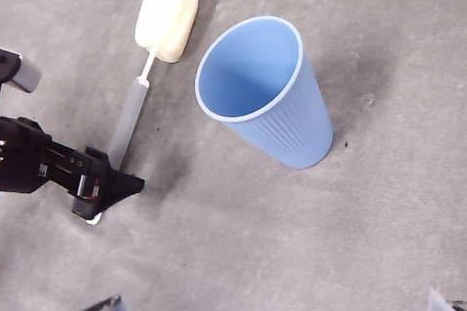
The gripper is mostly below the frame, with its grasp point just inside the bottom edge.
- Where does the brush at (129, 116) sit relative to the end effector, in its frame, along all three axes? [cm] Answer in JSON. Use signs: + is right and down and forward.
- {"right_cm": -17, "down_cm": 0, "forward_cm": 39}
